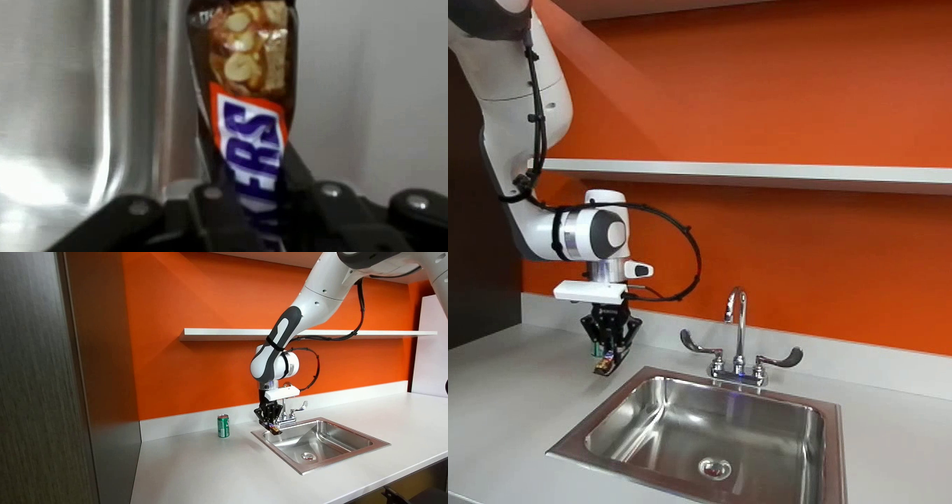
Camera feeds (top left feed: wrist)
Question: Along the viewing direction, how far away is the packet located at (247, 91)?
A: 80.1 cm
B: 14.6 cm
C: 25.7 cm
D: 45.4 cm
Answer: B

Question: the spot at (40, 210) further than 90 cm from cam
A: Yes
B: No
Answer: B

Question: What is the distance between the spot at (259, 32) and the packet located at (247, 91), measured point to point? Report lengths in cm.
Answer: 1.6 cm

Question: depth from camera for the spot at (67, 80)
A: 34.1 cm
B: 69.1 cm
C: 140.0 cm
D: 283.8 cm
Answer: A

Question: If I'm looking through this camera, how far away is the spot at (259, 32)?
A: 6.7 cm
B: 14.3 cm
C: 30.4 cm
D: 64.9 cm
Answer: B

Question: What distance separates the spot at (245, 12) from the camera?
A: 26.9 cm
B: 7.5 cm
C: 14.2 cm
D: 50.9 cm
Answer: C

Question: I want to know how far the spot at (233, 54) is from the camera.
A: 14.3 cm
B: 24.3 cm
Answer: A

